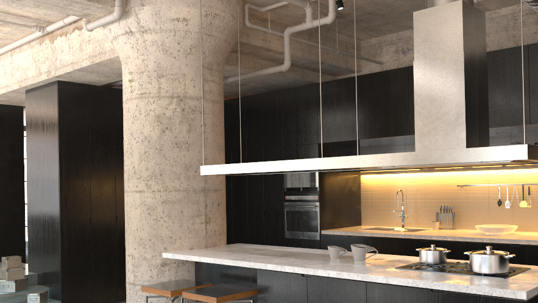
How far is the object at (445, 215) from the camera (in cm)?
729.1
